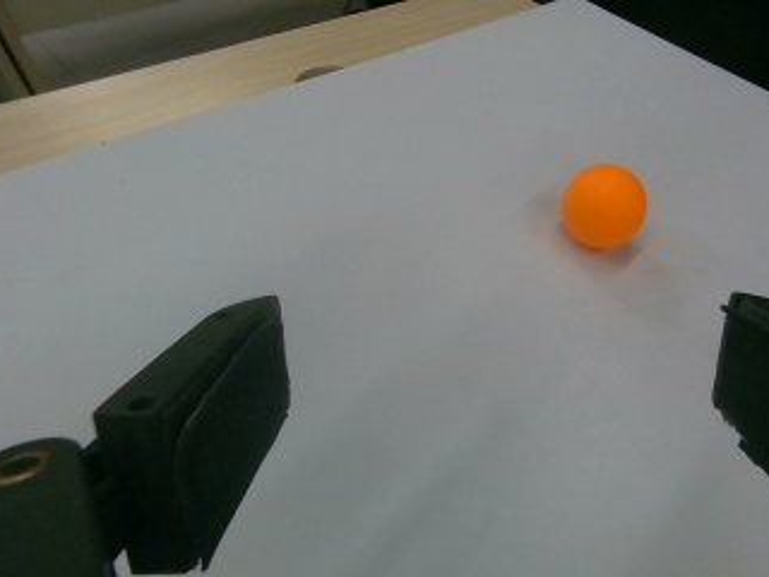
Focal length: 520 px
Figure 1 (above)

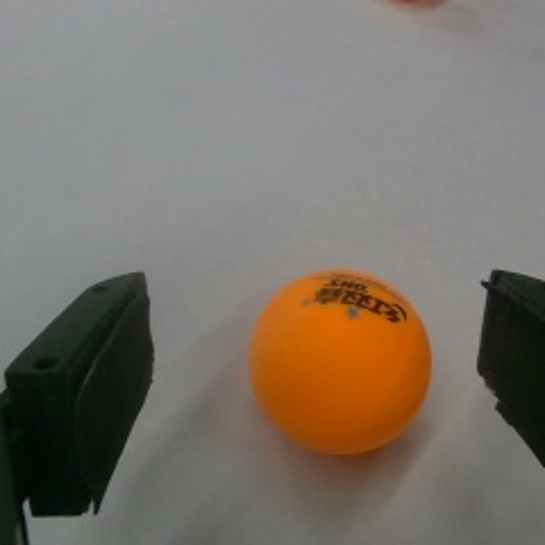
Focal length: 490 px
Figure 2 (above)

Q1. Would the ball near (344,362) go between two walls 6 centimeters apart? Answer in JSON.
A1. {"result": true}

